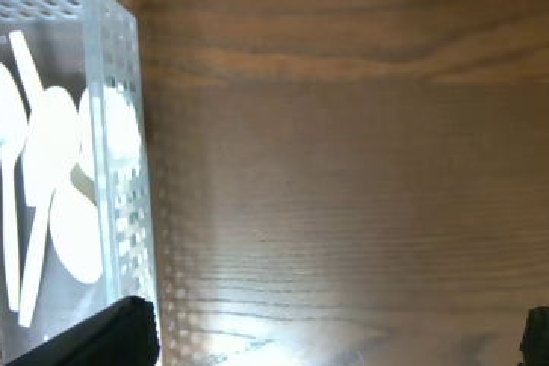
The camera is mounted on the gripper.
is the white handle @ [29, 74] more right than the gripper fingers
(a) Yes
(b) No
(b) No

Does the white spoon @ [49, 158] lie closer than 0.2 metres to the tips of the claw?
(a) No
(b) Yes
(a) No

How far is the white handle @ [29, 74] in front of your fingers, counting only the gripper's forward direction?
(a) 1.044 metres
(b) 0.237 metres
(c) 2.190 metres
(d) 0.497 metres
(b) 0.237 metres

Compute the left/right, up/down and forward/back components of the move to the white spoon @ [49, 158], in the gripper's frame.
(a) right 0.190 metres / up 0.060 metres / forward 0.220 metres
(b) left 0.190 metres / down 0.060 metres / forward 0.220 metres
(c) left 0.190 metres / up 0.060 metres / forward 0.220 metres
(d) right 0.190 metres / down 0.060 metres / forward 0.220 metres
(b) left 0.190 metres / down 0.060 metres / forward 0.220 metres

